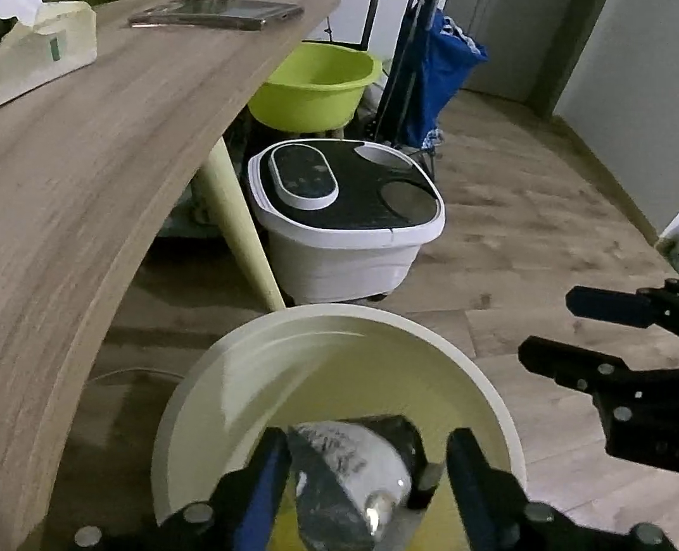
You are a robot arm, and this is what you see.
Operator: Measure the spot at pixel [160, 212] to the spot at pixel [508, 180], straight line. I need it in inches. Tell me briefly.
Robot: Around 67.0 in, point to point.
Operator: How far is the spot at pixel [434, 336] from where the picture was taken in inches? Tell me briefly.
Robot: It's about 10.7 in away.
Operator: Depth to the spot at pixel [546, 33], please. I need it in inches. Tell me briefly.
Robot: I'd say 74.1 in.
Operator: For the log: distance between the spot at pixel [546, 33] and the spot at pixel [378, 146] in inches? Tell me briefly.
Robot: Approximately 78.2 in.
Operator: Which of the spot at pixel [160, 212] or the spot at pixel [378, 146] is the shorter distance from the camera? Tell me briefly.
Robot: The spot at pixel [160, 212] is closest.
